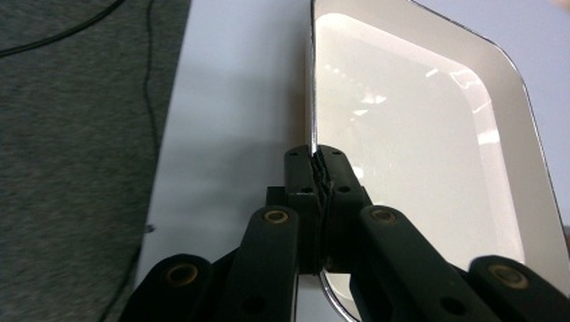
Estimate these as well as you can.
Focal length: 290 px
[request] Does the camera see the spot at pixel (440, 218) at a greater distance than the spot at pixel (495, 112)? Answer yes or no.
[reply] no
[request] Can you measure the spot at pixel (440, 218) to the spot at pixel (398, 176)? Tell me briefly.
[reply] Around 1.3 in, point to point.
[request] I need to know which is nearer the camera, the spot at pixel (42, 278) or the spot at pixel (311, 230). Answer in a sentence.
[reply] The spot at pixel (311, 230) is in front.
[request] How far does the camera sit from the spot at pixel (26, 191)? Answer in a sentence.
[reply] Its depth is about 22.3 in.
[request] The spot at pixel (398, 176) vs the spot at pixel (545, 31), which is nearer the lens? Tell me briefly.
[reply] The spot at pixel (398, 176), by the look of it.
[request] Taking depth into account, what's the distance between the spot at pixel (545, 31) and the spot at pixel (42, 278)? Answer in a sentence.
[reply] They're about 32.1 in apart.
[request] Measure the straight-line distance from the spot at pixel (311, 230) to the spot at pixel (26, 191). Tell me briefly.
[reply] Roughly 27.9 in.
